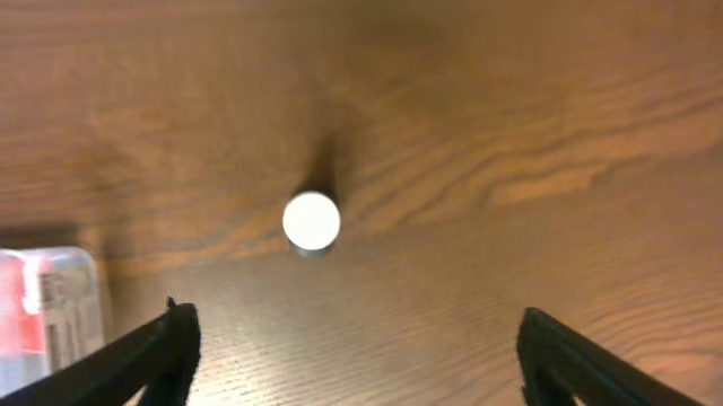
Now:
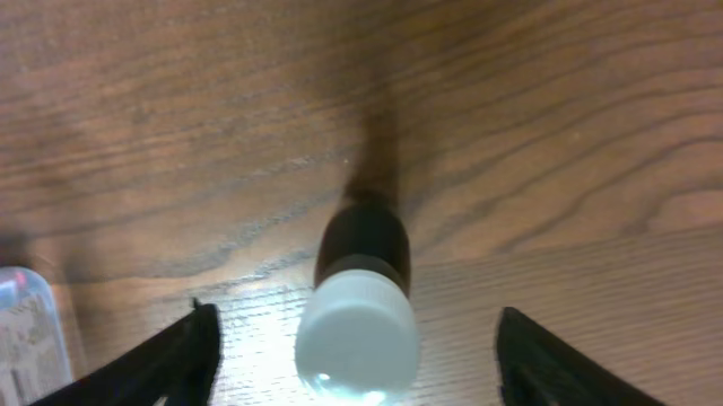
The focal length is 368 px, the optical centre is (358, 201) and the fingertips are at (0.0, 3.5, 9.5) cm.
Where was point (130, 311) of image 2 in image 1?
[151, 278]
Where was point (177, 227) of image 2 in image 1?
[189, 216]
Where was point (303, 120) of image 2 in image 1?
[275, 146]
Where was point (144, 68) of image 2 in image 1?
[173, 114]
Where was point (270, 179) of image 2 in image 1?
[253, 183]
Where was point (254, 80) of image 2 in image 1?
[246, 122]
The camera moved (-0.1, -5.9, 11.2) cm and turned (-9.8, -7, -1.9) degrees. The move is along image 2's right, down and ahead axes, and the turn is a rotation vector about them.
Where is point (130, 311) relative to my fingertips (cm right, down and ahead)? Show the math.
Same point in image 1: (151, 278)
Lens distortion: small
Corrected for the turn = (151, 278) rotated by (9.8, 7, 1.9) degrees = (209, 206)
Parallax in y = 206 - 311 = -105 px
Pixels from centre = 206 - 201 = 5 px
Depth = (focal length · move down - pixels from centre · move ahead) / parallax = (368 · (-5.9) - 5 · 11.2) / (-105) = (-2171.2 - 56) / (-105) = -2227.2 / (-105) = 21.2 cm
Right of the camera ≈ -13.3 cm
Down from the camera ≈ 6.5 cm
Offset = (right, down, depth) - fingertips = (-13.3, 6.5, 21.2) - (0.0, 3.5, 9.5) = (-13.3, 3.0, 11.7) cm
Would closing now pinch that exact spot? no
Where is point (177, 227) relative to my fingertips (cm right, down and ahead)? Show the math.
Same point in image 1: (189, 216)
Lens distortion: small
Corrected for the turn = (189, 216) rotated by (9.8, 7, 1.9) degrees = (240, 149)
Parallax in y = 149 - 227 = -78 px
Pixels from centre = 149 - 201 = -52 px
Depth = (focal length · move down - pixels from centre · move ahead) / parallax = (368 · (-5.9) - (-52) · 11.2) / (-78) = (-2171.2 - (-582.4)) / (-78) = -1588.8 / (-78) = 20.4 cm
Right of the camera = (x - centre x) · depth / focal length = (177 - 358) · 20.4 / 368 = -10.0 cm
Down from the camera = (y - centre y) · depth / focal length = (227 - 201) · 20.4 / 368 = 1.4 cm
Offset = (right, down, depth) - fingertips = (-10.0, 1.4, 20.4) - (0.0, 3.5, 9.5) = (-10.0, -2.1, 10.9) cm
Would closing now pinch that exact spot? no
